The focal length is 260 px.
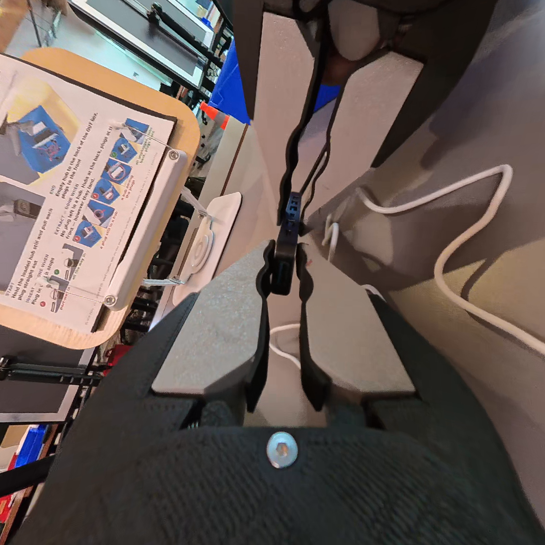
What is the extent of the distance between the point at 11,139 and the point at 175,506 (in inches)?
18.08

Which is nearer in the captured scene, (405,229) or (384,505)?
(384,505)

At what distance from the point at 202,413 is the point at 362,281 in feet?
0.497

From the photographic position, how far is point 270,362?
23.9 centimetres

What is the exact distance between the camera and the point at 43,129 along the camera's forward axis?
33.2cm

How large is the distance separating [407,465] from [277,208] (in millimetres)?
133

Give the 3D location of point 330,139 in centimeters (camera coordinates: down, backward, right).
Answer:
(-6.2, -11.8, 2.7)

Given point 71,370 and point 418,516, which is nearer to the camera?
point 418,516

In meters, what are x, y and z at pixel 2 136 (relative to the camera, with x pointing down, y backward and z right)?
(-0.165, -0.330, -0.325)

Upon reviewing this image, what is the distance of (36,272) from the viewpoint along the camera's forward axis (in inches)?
13.03

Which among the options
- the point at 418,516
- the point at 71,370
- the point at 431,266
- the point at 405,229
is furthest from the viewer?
the point at 71,370

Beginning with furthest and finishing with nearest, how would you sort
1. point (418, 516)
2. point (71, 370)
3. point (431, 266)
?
1. point (71, 370)
2. point (431, 266)
3. point (418, 516)

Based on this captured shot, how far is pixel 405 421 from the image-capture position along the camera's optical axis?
5.7cm

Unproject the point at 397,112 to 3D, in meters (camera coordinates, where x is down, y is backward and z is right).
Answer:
(-0.066, -0.103, 0.051)

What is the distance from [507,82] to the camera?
0.480 feet

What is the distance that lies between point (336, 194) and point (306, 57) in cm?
5.9

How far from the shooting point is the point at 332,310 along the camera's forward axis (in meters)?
0.087

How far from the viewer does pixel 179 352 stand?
0.247ft

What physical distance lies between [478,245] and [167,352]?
155 millimetres

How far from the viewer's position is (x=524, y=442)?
0.326 ft

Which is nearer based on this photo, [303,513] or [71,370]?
[303,513]

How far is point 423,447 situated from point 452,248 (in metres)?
0.110

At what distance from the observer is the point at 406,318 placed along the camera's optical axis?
153mm
